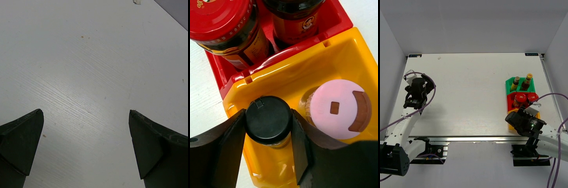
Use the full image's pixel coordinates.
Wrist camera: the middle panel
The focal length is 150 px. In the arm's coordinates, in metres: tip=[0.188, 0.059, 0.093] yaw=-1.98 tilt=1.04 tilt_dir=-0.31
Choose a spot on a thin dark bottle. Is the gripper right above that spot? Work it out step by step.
Thin dark bottle: pixel (268, 121)
Going straight down, the gripper lands at: (268, 113)
Gap right in the picture ≈ 0.004 m
Gap up in the picture ≈ -0.008 m
Picture right, in the arm's axes = (cos(yaw), sin(yaw)) = (cos(-1.98), sin(-1.98)) = (-0.398, -0.917)
Picture up, in the arm's axes = (-sin(yaw), cos(yaw)) = (0.917, -0.398)
Move = gap right × picture right + gap up × picture up = 0.004 × (-0.398, -0.917) + (-0.008) × (0.917, -0.398) = (-0.009, 0.000) m
Goal = tip + move = (0.188, 0.059) + (-0.009, 0.000) = (0.179, 0.059) m
Distance to move = √((-0.009)² + 0.000²) = 0.009 m
Lined up (within 0.02 m)? 0.009 < 0.02, so yes
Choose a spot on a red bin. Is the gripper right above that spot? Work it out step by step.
Red bin: pixel (221, 72)
Going straight down, the gripper lands at: (268, 113)
Gap right in the picture ≈ -0.076 m
Gap up in the picture ≈ 0.057 m
Picture right, in the arm's axes = (cos(yaw), sin(yaw)) = (cos(-1.98), sin(-1.98)) = (-0.398, -0.917)
Picture up, in the arm's axes = (-sin(yaw), cos(yaw)) = (0.917, -0.398)
Move = gap right × picture right + gap up × picture up = -0.076 × (-0.398, -0.917) + 0.057 × (0.917, -0.398) = (0.083, 0.047) m
Goal = tip + move = (0.188, 0.059) + (0.083, 0.047) = (0.271, 0.106) m
Distance to move = √(0.083² + 0.047²) = 0.095 m
Lined up (within 0.02 m)? 0.095 ≥ 0.02, so no
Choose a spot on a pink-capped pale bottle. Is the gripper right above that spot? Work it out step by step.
Pink-capped pale bottle: pixel (341, 108)
Going straight down, the gripper lands at: (268, 113)
Gap right in the picture ≈ 0.061 m
Gap up in the picture ≈ 0.002 m
Picture right, in the arm's axes = (cos(yaw), sin(yaw)) = (cos(-1.98), sin(-1.98)) = (-0.398, -0.917)
Picture up, in the arm's axes = (-sin(yaw), cos(yaw)) = (0.917, -0.398)
Move = gap right × picture right + gap up × picture up = 0.061 × (-0.398, -0.917) + 0.002 × (0.917, -0.398) = (-0.022, -0.057) m
Goal = tip + move = (0.188, 0.059) + (-0.022, -0.057) = (0.166, 0.002) m
Distance to move = √((-0.022)² + (-0.057)²) = 0.061 m
Lined up (within 0.02 m)? 0.061 ≥ 0.02, so no
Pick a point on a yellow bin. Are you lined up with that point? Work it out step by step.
Yellow bin: pixel (338, 51)
Going straight down, the gripper lands at: (268, 113)
Gap right in the picture ≈ 0.073 m
Gap up in the picture ≈ 0.070 m
Picture right, in the arm's axes = (cos(yaw), sin(yaw)) = (cos(-1.98), sin(-1.98)) = (-0.398, -0.917)
Picture up, in the arm's axes = (-sin(yaw), cos(yaw)) = (0.917, -0.398)
Move = gap right × picture right + gap up × picture up = 0.073 × (-0.398, -0.917) + 0.070 × (0.917, -0.398) = (0.035, -0.095) m
Goal = tip + move = (0.188, 0.059) + (0.035, -0.095) = (0.223, -0.036) m
Distance to move = √(0.035² + (-0.095)²) = 0.101 m
Lined up (within 0.02 m)? 0.101 ≥ 0.02, so no
